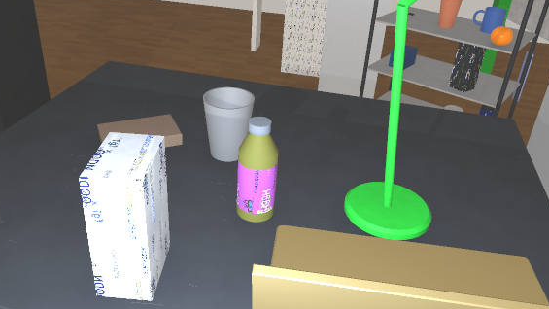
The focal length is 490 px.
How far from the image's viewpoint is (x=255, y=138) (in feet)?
2.12

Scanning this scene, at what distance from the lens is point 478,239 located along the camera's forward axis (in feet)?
2.31

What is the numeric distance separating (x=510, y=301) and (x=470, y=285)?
0.29 m

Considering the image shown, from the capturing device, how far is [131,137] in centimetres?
55.2

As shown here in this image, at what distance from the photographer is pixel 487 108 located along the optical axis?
2.10 meters

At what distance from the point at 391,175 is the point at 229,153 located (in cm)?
27.1

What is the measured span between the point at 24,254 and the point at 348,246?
0.41 metres

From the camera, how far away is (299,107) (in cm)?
102.3

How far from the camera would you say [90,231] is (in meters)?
0.52

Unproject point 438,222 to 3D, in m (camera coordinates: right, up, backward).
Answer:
(0.236, -0.096, -0.730)

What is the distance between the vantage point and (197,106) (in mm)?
998

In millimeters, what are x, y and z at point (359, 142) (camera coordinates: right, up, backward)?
(154, 23, -913)

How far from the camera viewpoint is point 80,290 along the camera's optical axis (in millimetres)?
574

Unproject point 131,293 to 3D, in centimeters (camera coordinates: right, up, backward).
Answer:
(-16.3, -15.8, -56.3)

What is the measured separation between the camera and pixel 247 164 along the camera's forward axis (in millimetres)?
654
